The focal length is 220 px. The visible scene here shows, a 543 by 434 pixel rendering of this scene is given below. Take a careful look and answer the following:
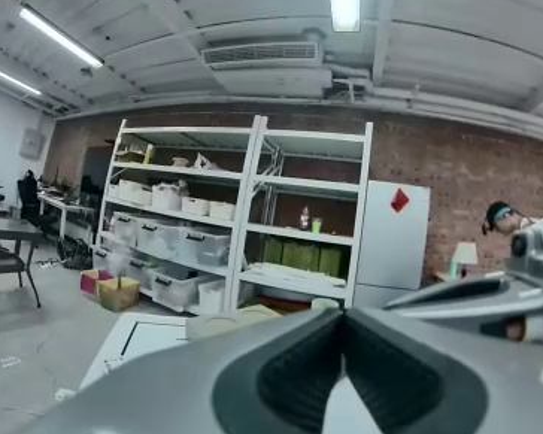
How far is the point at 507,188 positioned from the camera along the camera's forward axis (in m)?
1.674

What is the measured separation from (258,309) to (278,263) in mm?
1459

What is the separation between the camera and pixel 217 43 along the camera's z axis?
2.245 metres

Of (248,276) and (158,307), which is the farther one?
(158,307)

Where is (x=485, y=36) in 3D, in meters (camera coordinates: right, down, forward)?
(1.771, -1.618, 1.024)

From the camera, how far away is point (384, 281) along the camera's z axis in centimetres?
160.9

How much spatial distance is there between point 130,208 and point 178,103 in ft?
5.389

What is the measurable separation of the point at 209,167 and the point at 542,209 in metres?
3.965

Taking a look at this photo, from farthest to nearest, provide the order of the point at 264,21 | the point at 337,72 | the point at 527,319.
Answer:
the point at 337,72 > the point at 264,21 > the point at 527,319

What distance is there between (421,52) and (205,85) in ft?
9.850

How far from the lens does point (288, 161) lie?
2539 mm

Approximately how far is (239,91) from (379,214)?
89.97 inches

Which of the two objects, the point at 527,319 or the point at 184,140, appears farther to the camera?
the point at 184,140

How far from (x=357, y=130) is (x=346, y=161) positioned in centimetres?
41.6

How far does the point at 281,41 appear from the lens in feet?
6.601

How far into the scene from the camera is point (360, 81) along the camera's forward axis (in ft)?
6.301

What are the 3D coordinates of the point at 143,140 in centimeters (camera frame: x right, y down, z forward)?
(-185.6, -102.9, 308.3)

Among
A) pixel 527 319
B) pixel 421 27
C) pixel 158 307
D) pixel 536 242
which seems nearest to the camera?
pixel 527 319

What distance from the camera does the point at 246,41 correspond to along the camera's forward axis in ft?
6.962

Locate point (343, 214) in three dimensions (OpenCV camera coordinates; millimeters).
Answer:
(743, -25, 2256)

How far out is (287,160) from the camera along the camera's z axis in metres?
2.545

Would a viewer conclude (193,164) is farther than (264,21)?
Yes

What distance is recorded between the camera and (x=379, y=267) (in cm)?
162.6
